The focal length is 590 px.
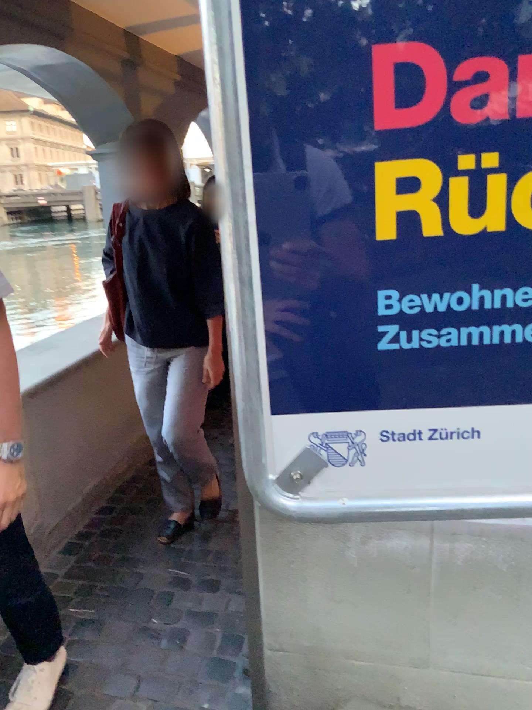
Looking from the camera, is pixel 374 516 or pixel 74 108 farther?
pixel 74 108

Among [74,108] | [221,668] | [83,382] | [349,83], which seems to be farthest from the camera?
[74,108]

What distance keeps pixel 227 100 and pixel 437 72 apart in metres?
0.19

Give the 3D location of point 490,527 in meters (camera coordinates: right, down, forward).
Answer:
(0.46, 0.36, 1.20)

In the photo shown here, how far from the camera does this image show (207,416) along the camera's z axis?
230 centimetres

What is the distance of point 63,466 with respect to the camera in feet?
8.00

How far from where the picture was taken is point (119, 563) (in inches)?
90.5

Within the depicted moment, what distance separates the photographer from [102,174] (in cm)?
347

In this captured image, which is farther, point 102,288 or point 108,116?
point 108,116

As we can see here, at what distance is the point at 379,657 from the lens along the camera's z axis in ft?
4.39

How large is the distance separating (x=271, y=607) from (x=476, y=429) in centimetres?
94

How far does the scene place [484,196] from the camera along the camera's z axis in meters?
0.54

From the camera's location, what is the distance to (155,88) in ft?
10.7

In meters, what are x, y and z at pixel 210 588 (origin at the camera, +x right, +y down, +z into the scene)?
(-0.19, 0.86, 2.13)

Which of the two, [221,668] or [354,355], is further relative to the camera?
[221,668]

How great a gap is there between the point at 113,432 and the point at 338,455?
238cm

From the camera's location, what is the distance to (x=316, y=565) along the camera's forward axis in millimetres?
1310

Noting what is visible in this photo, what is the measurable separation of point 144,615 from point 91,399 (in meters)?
1.00

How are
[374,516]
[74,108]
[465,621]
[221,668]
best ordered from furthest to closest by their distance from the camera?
[74,108]
[221,668]
[465,621]
[374,516]

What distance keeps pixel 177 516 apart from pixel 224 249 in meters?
1.61

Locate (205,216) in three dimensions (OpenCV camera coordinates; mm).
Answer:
(-211, -460, 2086)

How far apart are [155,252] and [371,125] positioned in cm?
167

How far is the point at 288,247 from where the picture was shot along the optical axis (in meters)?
0.56
